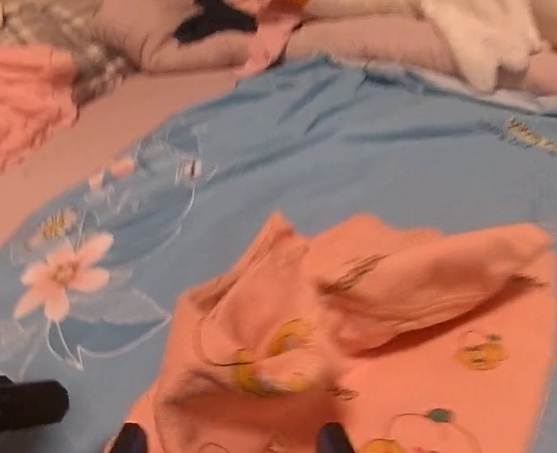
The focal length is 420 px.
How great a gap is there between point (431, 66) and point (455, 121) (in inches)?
6.84

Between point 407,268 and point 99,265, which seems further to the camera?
point 99,265

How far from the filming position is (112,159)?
507 mm

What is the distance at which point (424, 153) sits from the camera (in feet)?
1.272

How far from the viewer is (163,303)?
0.908 feet

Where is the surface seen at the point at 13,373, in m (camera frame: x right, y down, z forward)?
(-0.192, 0.097, 0.242)

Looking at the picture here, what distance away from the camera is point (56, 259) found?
0.348 meters

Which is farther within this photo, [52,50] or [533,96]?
[52,50]

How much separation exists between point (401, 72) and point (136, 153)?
1.220ft

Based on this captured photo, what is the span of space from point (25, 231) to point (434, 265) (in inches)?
16.63

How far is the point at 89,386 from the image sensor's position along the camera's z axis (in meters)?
0.224

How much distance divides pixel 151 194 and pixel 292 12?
0.490 metres

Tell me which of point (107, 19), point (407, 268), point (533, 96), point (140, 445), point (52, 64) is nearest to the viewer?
point (140, 445)

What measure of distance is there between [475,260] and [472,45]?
0.464 meters

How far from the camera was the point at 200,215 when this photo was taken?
35.7cm

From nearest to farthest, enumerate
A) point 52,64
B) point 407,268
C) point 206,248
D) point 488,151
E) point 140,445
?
point 140,445, point 407,268, point 206,248, point 488,151, point 52,64

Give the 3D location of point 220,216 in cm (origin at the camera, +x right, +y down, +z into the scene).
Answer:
(-4.8, -0.9, 34.9)

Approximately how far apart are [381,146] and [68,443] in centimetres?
36.7

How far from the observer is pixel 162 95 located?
0.707 meters

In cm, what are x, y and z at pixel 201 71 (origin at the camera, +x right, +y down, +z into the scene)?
(-14.5, -32.0, 79.5)

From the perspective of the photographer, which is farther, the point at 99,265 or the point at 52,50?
the point at 52,50

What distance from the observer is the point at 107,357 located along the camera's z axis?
24.3 centimetres

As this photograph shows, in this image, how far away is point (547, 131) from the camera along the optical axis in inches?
16.15
